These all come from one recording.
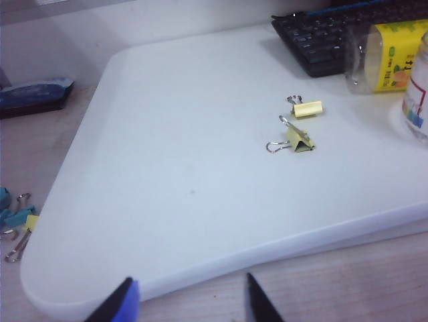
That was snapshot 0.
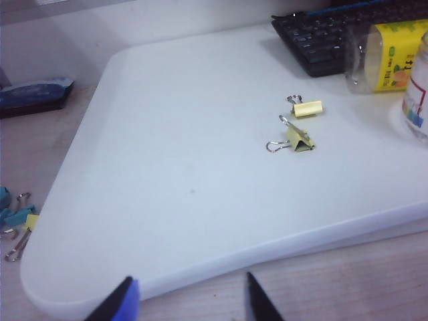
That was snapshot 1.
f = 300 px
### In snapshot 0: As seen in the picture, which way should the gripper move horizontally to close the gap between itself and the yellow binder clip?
right

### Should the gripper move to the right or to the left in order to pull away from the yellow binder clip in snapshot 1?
left

